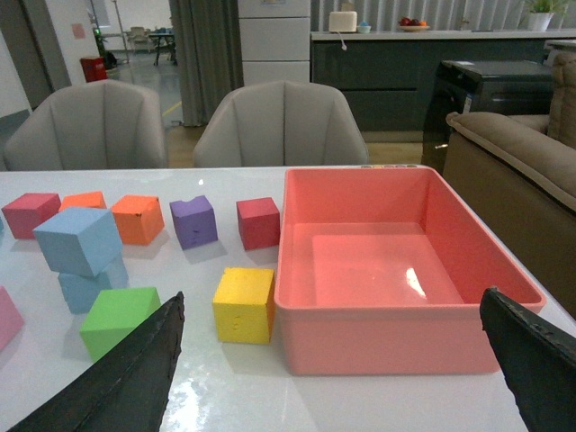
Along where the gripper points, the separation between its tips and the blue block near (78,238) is 254 mm.
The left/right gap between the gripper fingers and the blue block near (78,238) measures 241 mm to the left.
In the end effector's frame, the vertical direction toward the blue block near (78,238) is down.
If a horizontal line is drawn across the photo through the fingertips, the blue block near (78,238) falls above it.
